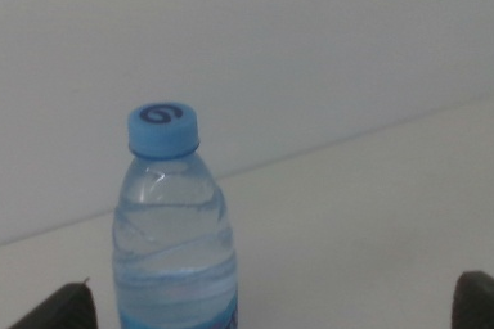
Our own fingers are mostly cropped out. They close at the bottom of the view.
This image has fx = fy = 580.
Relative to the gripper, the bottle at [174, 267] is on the left.
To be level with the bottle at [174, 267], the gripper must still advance 14.7 centimeters.
